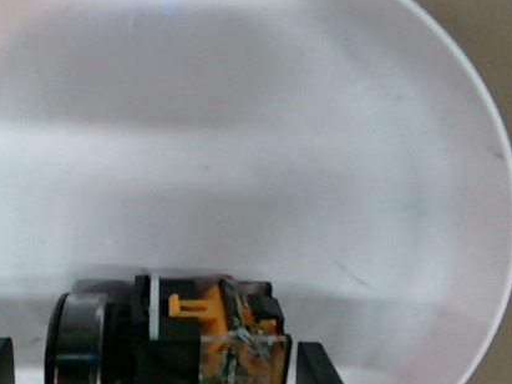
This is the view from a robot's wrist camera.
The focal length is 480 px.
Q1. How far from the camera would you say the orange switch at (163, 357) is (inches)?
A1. 5.0 inches

